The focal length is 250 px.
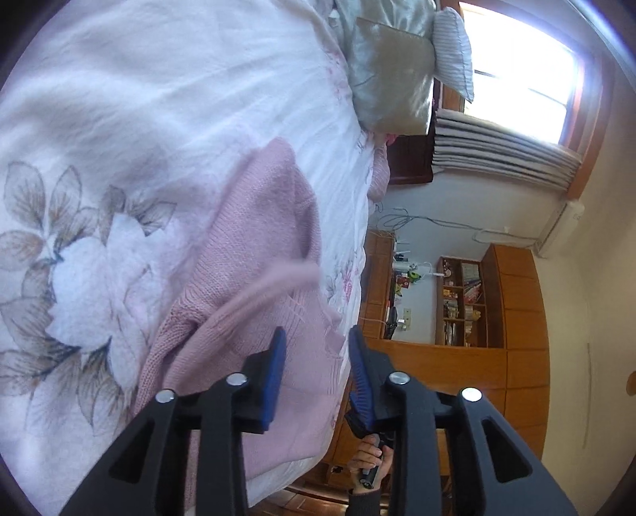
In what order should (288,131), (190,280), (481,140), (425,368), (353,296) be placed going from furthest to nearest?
1. (425,368)
2. (481,140)
3. (353,296)
4. (288,131)
5. (190,280)

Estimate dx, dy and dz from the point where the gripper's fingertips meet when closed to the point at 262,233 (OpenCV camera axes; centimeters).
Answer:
(-4.5, -6.4, 6.4)

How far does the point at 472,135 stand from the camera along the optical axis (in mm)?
1316

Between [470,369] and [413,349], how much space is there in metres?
0.555

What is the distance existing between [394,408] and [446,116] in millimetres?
1846

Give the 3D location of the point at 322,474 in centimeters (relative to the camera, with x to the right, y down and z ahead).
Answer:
(4.7, 175.3, 152.7)

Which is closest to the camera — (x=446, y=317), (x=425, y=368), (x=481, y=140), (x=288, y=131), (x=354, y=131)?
(x=288, y=131)

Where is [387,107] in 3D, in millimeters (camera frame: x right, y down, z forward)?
(231, -526, 643)

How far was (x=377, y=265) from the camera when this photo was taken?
2375 mm

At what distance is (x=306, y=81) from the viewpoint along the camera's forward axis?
271 millimetres

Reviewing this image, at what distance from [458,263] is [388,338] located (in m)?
1.404

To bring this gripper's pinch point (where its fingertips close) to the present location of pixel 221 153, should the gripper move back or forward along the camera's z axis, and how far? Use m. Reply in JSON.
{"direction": "forward", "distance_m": 0.027}

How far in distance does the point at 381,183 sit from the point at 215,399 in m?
1.248

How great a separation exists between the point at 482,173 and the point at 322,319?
2101 mm

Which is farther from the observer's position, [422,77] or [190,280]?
[422,77]

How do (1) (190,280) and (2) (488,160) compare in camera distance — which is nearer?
(1) (190,280)

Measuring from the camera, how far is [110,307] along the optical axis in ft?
0.301

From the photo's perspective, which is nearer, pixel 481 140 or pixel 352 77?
pixel 352 77

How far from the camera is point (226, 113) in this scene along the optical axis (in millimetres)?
149

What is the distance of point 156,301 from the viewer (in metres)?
0.125

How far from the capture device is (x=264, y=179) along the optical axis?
179mm

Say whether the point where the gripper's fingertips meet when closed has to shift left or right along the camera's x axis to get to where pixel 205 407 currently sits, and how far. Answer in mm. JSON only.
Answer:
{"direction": "left", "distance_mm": 36}

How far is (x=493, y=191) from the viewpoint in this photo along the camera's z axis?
172.3 centimetres

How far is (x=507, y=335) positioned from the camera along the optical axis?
1.662m

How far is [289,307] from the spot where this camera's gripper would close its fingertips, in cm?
13.2

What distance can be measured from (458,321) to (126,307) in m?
2.720

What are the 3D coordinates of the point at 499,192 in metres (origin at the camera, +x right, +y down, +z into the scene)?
(1.687, -0.707, 1.710)
